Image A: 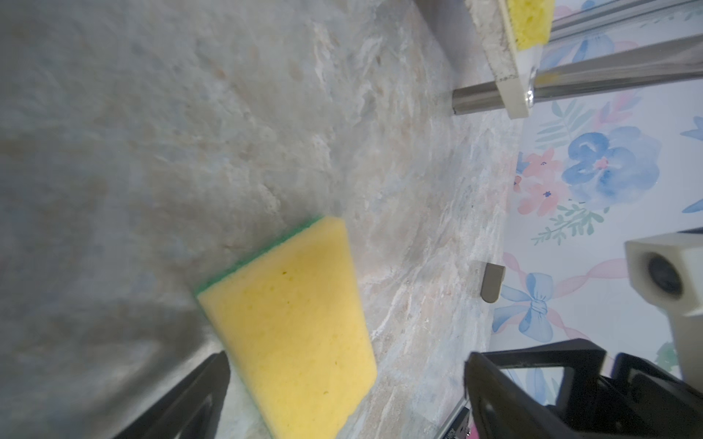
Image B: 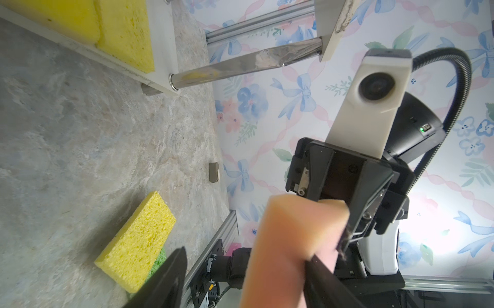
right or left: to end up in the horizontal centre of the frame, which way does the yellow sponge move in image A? Left.
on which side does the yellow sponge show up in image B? Left.
